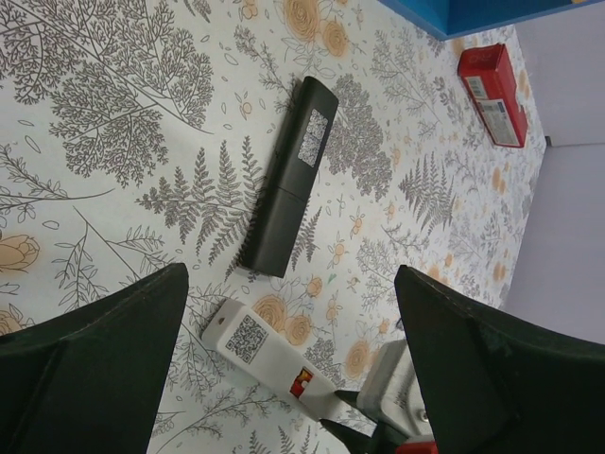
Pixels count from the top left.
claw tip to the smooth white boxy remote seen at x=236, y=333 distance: 114 millimetres
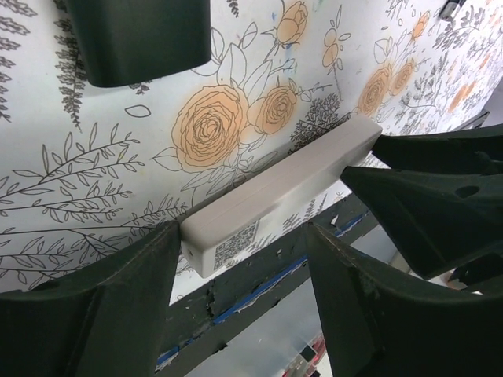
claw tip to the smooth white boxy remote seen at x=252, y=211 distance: 10 millimetres
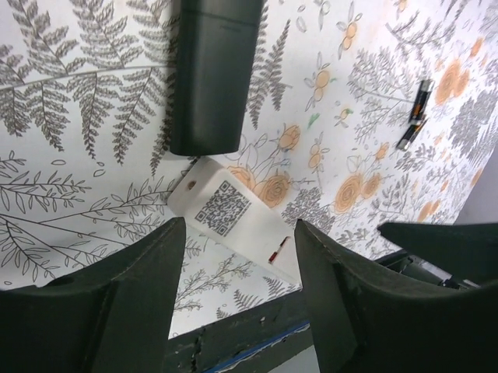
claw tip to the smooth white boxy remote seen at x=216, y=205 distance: 19 millimetres
